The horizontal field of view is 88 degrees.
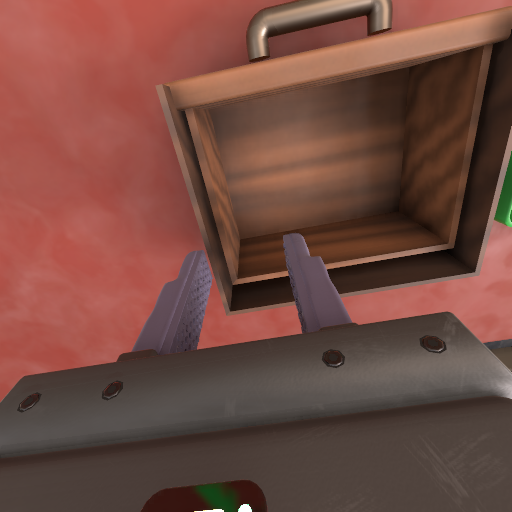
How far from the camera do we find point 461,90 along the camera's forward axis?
14.0 cm

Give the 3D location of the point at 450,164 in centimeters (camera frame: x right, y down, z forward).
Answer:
(11.6, -5.4, 15.7)

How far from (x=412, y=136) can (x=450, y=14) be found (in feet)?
0.25

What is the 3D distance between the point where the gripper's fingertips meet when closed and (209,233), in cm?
2.5

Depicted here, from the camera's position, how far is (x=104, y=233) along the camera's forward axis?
241 mm

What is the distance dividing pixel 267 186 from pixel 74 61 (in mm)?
158

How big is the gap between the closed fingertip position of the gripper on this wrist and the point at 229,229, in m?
0.04

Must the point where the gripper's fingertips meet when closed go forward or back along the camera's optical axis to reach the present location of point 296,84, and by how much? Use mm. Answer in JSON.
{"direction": "back", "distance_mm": 28}

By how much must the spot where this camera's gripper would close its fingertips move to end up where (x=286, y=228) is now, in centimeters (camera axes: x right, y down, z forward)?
(3.3, -2.5, 8.2)

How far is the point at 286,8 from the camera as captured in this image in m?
0.13

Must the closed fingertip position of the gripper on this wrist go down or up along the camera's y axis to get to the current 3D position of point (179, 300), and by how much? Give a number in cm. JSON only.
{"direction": "down", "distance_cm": 1.8}

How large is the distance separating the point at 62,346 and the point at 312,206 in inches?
12.59

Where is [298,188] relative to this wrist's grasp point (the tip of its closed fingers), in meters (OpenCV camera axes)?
(0.040, -0.056, 0.065)

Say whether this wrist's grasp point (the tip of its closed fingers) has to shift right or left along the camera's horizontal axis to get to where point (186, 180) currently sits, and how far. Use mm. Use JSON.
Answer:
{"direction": "left", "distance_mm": 29}

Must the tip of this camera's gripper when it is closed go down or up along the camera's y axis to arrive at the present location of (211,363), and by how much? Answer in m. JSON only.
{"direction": "down", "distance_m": 0.024}

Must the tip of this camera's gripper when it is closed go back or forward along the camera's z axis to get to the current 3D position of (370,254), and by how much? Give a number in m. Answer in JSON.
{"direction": "forward", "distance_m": 0.025}

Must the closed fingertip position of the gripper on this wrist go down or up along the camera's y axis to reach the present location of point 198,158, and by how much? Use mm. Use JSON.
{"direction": "up", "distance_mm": 54}

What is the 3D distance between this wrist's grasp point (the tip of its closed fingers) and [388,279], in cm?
9.5

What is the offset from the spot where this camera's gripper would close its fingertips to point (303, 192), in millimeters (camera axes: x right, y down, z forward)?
(45, -53, 67)

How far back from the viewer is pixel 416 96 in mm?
178
